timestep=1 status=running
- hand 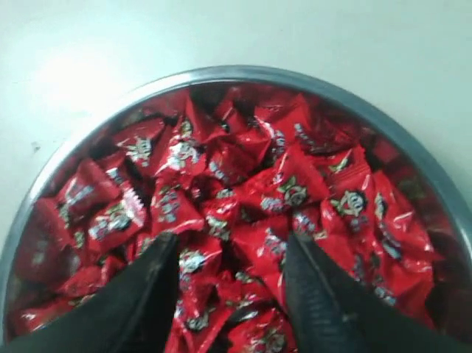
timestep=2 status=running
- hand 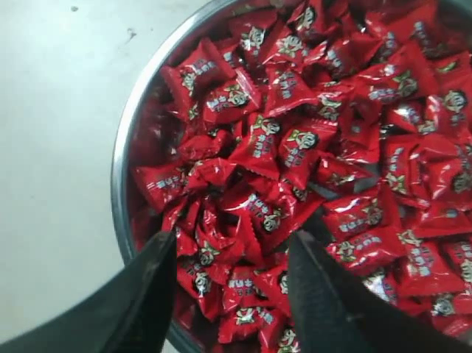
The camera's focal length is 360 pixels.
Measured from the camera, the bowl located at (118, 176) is 20.2 centimetres away.
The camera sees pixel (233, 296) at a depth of 20.0 centimetres.
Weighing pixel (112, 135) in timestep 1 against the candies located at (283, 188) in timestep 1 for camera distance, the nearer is the candies located at (283, 188) in timestep 1.
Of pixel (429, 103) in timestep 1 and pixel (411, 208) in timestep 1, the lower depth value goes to pixel (411, 208) in timestep 1.
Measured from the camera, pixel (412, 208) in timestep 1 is 15.9 centimetres away.
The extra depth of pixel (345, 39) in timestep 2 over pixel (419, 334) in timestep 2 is 13.2 centimetres.
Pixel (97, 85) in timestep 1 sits 24.2 centimetres from the camera.
